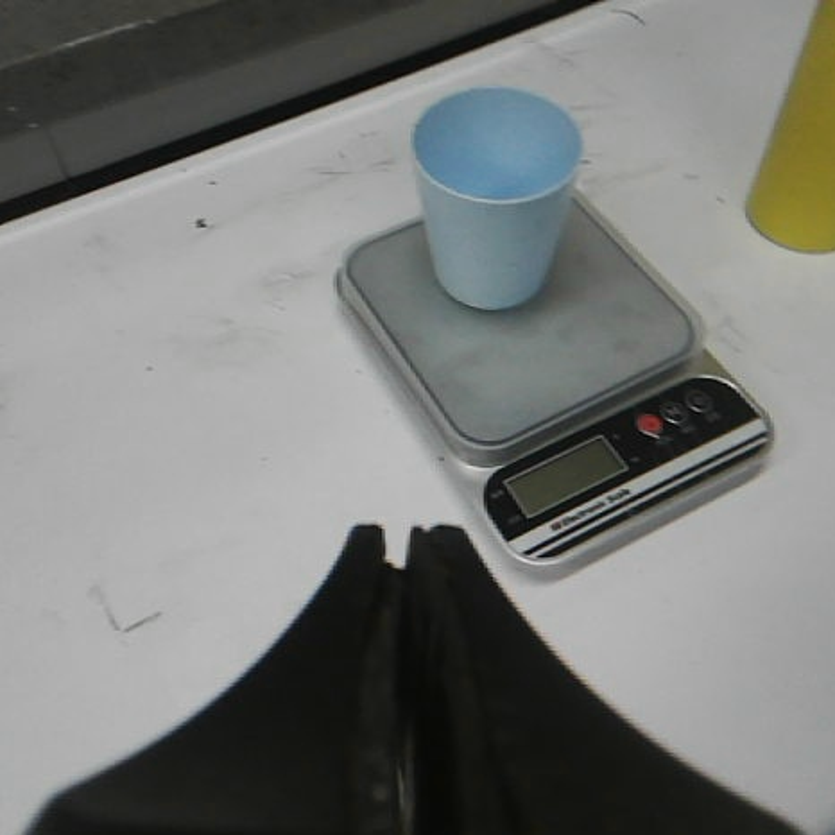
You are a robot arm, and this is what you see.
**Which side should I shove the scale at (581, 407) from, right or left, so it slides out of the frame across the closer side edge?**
left

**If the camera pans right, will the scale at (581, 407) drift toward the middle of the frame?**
yes

